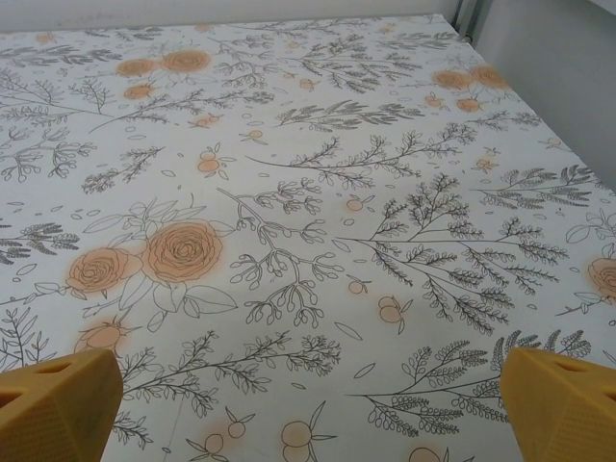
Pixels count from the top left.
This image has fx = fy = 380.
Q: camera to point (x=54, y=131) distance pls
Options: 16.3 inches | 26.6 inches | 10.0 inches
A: 10.0 inches
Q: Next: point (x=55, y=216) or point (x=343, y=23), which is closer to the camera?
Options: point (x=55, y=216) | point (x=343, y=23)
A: point (x=55, y=216)
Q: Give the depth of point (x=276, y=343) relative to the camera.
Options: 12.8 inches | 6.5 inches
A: 6.5 inches
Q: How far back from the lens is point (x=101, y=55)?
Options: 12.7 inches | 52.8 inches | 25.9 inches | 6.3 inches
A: 12.7 inches
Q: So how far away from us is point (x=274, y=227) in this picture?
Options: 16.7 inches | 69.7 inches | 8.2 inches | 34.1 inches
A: 8.2 inches
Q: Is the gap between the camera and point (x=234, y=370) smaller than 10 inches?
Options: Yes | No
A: Yes
